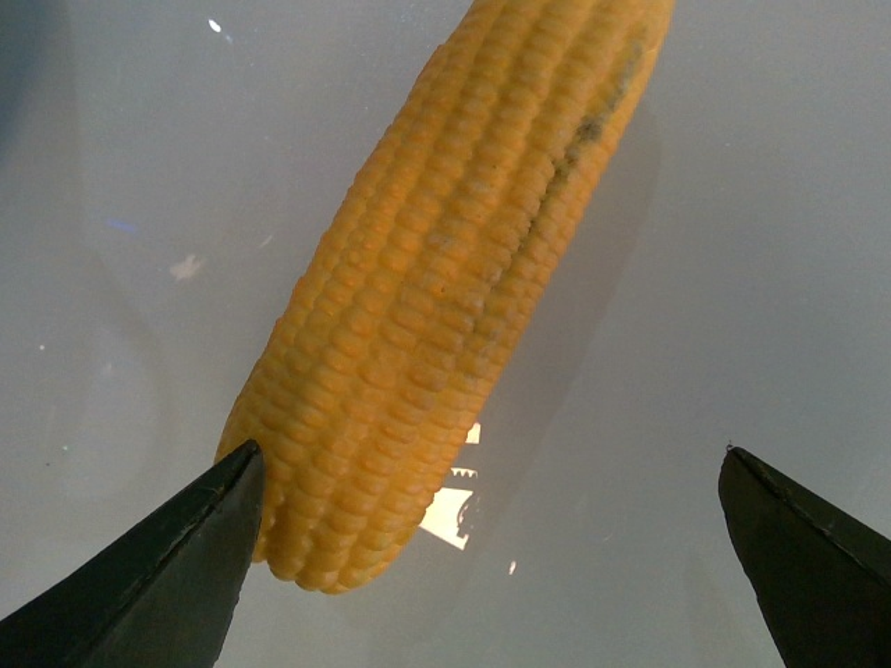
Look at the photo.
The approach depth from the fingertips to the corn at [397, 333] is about 1.1 cm.
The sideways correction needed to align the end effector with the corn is 1.7 cm to the left.
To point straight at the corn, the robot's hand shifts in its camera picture up.
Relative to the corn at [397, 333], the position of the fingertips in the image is lower.
